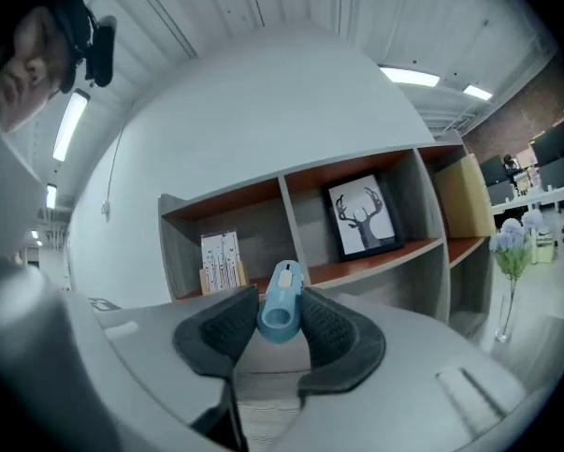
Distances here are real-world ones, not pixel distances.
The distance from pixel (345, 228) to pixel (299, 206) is 13.3 cm.
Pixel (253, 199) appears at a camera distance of 34.9 cm.
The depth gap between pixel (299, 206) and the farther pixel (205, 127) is 10.2 cm.
